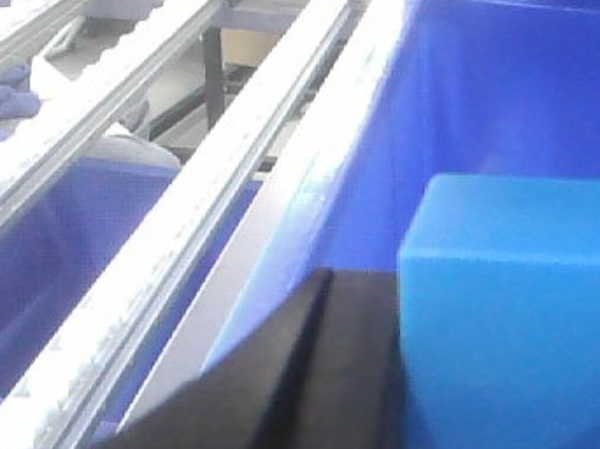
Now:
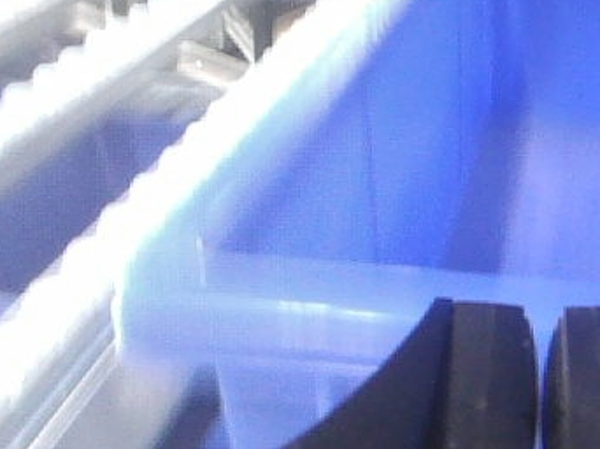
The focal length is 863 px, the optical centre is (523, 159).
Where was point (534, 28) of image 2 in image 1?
[474, 121]
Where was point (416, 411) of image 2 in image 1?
on the gripper
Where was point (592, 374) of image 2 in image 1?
on the gripper
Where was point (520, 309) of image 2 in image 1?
on the gripper
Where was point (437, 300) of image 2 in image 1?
on the gripper
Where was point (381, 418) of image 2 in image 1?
on the gripper
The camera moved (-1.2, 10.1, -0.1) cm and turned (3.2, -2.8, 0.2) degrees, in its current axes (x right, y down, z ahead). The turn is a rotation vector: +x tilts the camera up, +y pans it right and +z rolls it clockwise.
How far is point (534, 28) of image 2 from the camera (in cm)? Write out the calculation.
In image 1: (474, 121)
Lens distortion: small
Without the rotation = (474, 121) rotated by (-3.2, 2.8, -0.2) degrees = (516, 169)
Disparity in y = 169 - 28 = 141 px
Pixels from centre = 169 - 159 = 10 px
Depth = (focal length * move down - pixels from centre * move ahead) / disparity = (863 * 10.1 - 10 * (-0.1)) / 141 = (8716.3 - (-1)) / 141 = 8717.3 / 141 = 61.8 cm
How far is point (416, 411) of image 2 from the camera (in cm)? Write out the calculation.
In image 1: it moves with the camera, so can't triangulate
Estimated depth ≈ 8.8 cm
